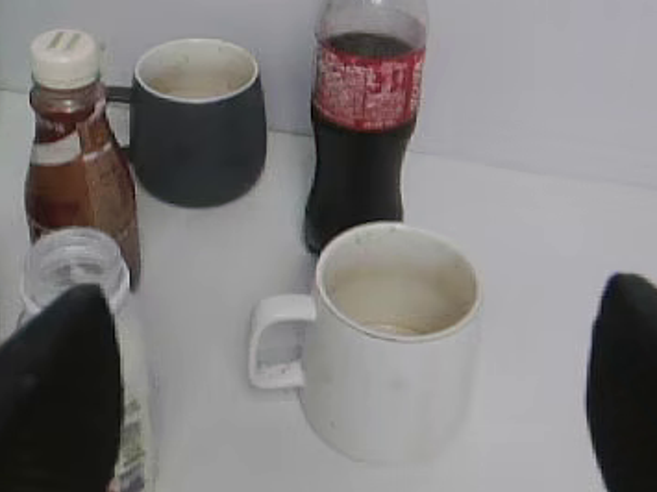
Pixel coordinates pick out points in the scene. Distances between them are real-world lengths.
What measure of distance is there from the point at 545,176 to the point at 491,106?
64 millimetres

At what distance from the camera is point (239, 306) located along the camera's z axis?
52.7 cm

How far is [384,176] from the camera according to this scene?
19.81 inches

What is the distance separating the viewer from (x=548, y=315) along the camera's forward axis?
531 mm

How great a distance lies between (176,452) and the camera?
17.86 inches

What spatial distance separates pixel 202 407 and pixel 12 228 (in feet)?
0.61

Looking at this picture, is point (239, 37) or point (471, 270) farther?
point (239, 37)

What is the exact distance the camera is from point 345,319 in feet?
1.34

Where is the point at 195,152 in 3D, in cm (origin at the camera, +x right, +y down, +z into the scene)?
(-8.1, -5.7, 55.5)

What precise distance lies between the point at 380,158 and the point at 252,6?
180 millimetres

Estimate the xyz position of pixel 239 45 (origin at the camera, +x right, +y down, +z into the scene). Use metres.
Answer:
(-0.062, -0.140, 0.626)

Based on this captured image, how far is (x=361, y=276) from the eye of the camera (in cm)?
47.0

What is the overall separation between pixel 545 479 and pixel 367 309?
0.397 ft

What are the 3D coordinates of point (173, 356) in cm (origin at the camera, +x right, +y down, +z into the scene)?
(-8.3, 5.8, 49.7)

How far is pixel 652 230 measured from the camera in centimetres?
59.3

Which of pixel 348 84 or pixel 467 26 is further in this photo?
pixel 467 26

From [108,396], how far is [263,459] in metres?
0.35

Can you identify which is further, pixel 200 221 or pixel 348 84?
pixel 200 221

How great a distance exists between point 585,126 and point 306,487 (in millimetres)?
323

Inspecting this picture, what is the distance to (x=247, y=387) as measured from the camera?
0.48 meters

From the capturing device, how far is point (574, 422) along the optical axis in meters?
0.48
